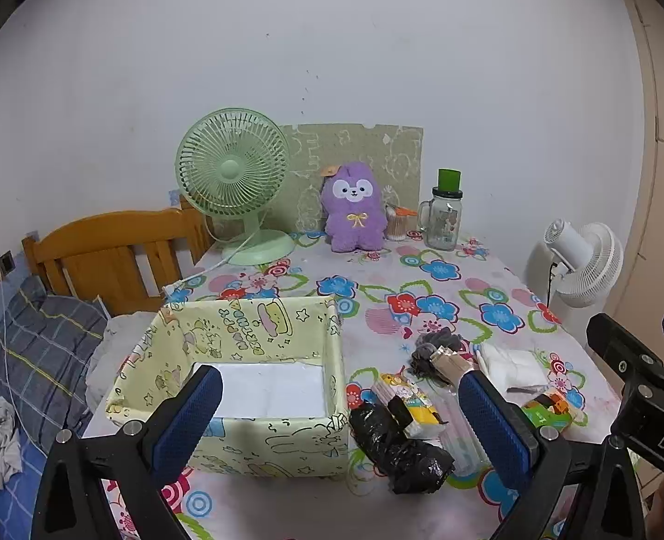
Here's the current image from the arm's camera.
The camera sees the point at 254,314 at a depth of 294 mm.
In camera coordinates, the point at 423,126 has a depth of 638 mm.
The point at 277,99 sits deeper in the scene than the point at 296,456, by 421 mm.
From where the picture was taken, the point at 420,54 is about 543 mm away.
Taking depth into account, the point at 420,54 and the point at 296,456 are 815 mm apart.
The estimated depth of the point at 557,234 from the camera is 619 mm.
